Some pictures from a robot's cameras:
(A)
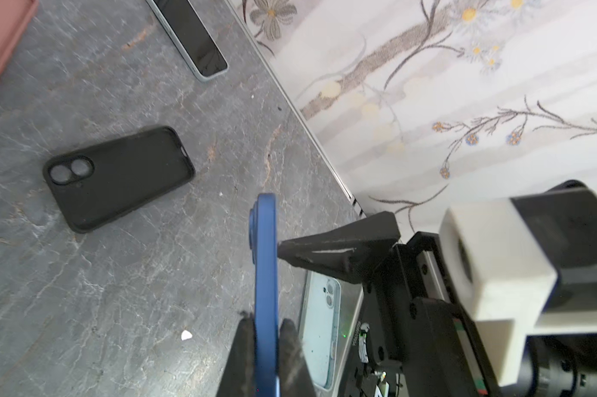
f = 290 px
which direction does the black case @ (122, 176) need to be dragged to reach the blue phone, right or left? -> Right
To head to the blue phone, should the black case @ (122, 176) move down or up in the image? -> Down
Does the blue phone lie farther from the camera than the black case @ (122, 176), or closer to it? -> Closer
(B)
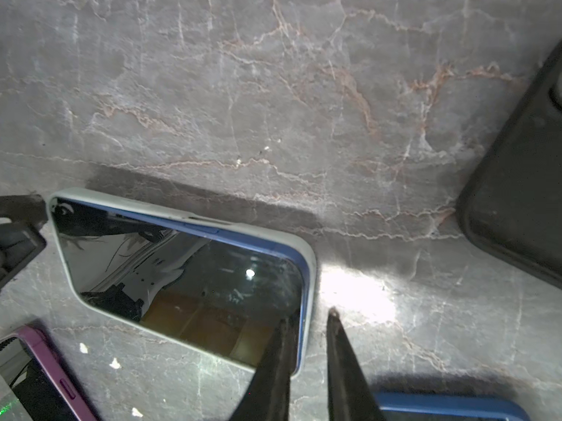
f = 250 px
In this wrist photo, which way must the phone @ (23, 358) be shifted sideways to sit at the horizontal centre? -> Right
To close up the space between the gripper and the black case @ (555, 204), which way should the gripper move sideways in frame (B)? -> Right
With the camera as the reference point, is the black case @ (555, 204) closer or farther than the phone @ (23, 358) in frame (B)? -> Closer
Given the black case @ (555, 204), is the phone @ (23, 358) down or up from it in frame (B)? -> Down
